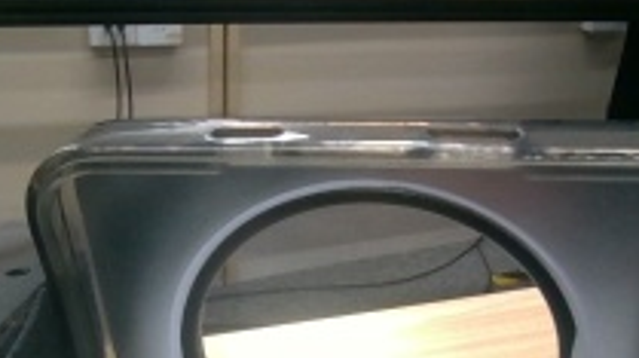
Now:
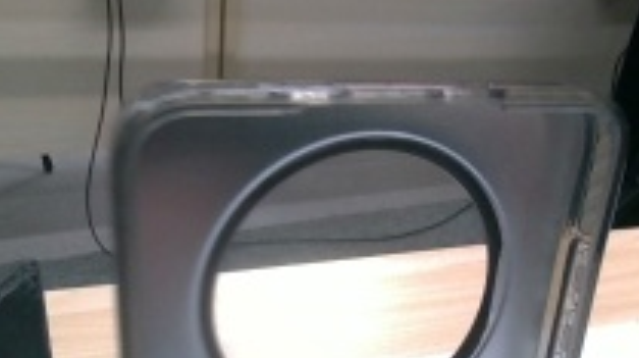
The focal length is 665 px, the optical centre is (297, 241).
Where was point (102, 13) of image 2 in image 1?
[111, 80]
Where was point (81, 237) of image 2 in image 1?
hidden
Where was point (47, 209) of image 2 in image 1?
hidden
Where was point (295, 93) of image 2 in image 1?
moved
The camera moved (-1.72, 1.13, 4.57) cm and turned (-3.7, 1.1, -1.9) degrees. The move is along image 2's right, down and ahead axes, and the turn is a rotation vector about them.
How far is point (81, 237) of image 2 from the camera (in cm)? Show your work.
Same point in image 1: hidden, so can't triangulate
Depth by eye ≈ 155.6 cm
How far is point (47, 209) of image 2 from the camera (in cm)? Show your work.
Same point in image 1: hidden, so can't triangulate
Depth by eye ≈ 163.7 cm
